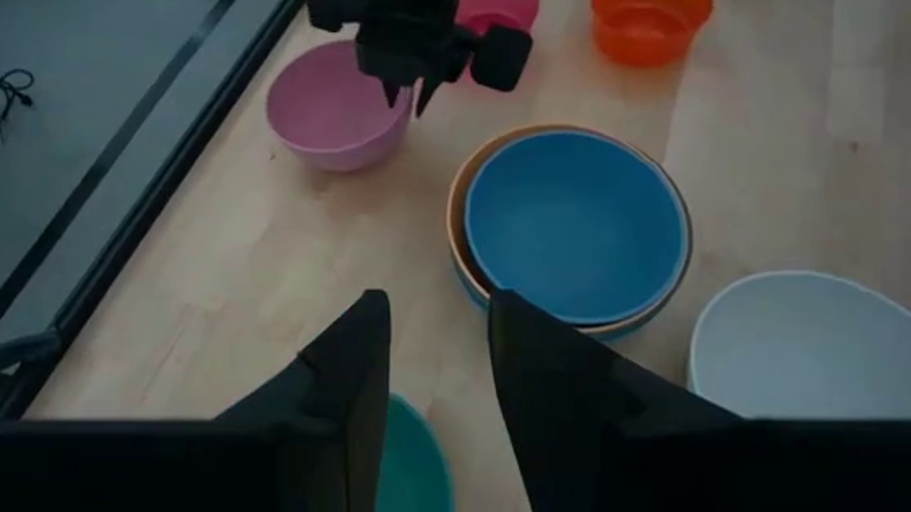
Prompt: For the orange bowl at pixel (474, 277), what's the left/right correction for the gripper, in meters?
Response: 0.043 m to the right

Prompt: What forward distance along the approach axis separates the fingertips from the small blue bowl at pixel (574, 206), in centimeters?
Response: 29.0 cm

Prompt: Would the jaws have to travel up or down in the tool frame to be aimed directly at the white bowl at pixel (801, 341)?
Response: down

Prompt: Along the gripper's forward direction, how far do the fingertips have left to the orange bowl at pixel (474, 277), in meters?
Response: 0.234 m

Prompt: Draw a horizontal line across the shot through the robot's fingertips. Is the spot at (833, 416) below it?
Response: yes

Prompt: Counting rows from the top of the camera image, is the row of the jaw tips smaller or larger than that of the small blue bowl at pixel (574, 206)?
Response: larger

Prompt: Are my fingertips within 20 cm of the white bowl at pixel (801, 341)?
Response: no

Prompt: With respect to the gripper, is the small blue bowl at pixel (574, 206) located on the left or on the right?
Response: right

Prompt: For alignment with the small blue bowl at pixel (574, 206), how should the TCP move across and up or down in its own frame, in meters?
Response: 0.127 m to the right / 0.069 m down

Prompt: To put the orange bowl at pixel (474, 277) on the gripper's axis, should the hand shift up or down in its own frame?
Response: down

